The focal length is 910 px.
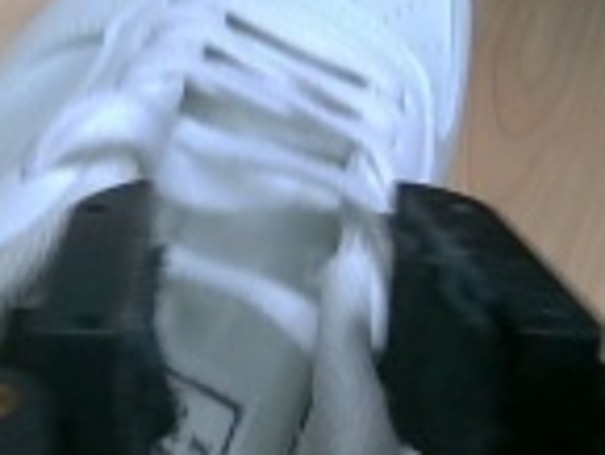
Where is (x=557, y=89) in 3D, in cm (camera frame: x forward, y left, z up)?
(29.4, -7.8, 4.3)

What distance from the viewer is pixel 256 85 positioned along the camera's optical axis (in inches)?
5.71

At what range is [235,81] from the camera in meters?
0.145

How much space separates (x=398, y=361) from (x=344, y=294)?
0.015 meters

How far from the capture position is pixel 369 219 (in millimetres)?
124

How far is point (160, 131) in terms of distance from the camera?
13.7 centimetres

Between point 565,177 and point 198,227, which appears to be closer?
point 198,227

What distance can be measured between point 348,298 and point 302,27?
0.063 m

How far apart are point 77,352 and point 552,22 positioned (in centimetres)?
26.5

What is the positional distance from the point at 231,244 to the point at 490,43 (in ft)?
0.626

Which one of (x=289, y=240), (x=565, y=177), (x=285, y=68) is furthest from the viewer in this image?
(x=565, y=177)

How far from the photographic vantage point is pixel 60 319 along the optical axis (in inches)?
3.05

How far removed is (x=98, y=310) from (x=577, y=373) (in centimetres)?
4.1

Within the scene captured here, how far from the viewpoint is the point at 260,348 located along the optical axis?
0.116 m

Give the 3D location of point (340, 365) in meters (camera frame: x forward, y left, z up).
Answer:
(0.110, -0.004, -0.017)

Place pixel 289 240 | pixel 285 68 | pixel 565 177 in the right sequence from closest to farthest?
pixel 289 240, pixel 285 68, pixel 565 177

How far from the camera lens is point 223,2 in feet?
0.529

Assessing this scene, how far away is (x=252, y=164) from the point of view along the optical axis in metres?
0.134

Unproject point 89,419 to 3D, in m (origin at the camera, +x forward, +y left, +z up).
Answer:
(0.076, 0.018, -0.016)

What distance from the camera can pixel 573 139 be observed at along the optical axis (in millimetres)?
287

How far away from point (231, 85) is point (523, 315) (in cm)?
7.7

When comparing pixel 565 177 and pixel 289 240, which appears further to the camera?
pixel 565 177
